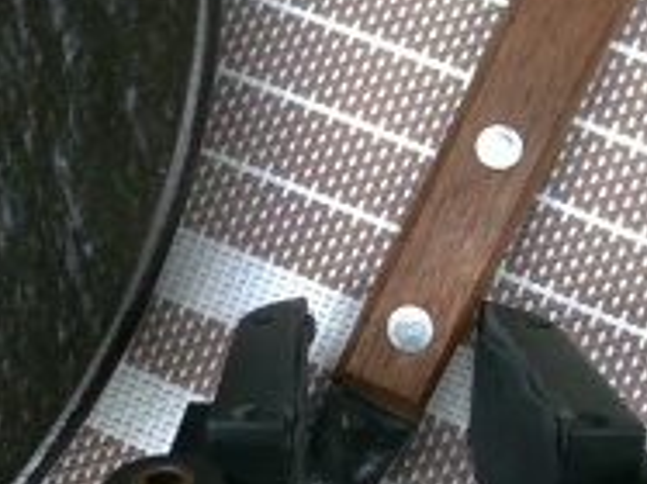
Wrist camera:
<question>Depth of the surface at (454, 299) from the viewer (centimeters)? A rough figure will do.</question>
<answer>9</answer>
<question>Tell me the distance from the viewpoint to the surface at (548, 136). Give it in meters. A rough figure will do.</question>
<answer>0.09</answer>
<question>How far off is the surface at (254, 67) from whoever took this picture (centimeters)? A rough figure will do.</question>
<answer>12</answer>
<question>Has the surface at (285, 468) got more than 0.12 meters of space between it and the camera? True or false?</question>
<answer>false</answer>
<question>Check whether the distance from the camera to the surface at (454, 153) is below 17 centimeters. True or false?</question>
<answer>true</answer>
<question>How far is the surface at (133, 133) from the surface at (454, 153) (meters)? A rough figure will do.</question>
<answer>0.04</answer>
